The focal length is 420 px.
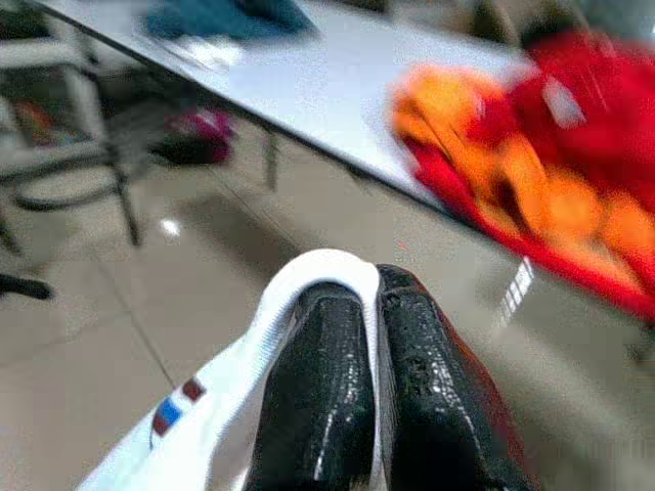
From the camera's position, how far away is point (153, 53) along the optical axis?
2.245 ft

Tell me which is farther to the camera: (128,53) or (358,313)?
(128,53)

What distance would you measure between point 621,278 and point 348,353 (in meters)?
0.342

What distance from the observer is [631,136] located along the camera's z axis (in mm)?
349

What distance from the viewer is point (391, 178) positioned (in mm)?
442

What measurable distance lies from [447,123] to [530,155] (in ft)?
0.364

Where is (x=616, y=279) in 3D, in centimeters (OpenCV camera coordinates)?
(22.4, 3.0, 32.0)

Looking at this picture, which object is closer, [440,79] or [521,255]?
[521,255]

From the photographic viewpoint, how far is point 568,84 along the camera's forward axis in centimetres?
37.2

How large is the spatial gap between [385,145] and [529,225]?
0.698ft

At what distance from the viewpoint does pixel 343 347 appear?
6.4cm

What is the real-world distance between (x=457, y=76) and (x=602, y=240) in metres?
0.337

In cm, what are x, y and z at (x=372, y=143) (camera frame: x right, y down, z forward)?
(5.4, -11.9, 50.6)

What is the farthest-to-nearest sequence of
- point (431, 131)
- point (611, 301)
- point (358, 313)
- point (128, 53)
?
point (128, 53), point (431, 131), point (611, 301), point (358, 313)

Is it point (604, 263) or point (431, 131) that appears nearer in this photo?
point (604, 263)

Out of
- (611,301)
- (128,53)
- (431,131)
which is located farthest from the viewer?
(128,53)

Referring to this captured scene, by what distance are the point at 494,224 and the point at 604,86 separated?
0.527 feet

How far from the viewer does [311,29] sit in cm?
90.2

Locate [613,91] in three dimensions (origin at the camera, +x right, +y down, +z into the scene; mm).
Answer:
(254, -133, 367)

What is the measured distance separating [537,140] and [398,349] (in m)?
0.370

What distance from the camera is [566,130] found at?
14.14 inches

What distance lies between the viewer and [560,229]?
0.354 m

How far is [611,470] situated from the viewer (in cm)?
92.4
